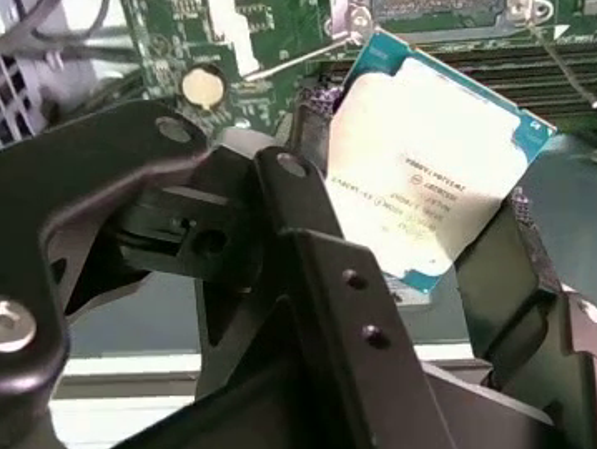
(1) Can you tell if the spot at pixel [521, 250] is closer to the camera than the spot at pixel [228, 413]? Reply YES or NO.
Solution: NO
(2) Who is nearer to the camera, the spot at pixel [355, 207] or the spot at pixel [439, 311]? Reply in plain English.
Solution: The spot at pixel [355, 207], by the look of it.
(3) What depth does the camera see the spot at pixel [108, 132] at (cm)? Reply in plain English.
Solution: 10.0 centimeters, roughly.
